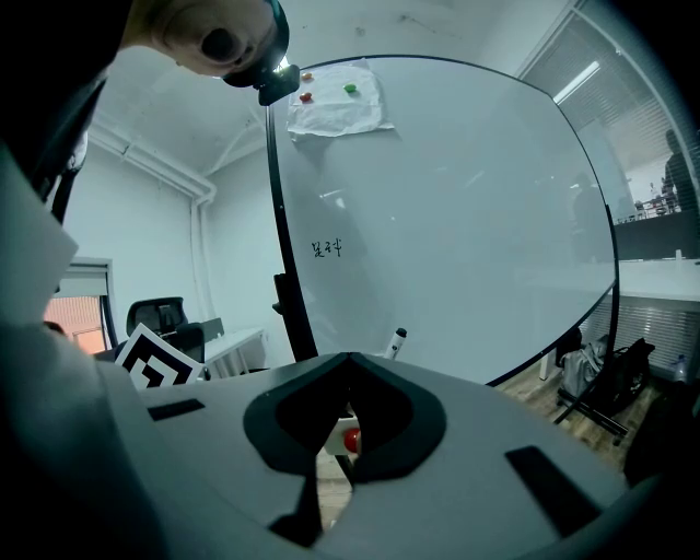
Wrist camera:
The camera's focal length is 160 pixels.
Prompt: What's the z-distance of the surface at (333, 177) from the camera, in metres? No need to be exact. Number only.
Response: 0.25

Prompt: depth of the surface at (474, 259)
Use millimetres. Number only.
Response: 244

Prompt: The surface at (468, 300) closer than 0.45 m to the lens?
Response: yes

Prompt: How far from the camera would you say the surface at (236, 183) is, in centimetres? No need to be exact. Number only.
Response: 194

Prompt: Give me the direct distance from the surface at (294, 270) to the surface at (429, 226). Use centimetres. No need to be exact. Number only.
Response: 23

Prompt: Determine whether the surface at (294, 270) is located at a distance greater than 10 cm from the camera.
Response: yes

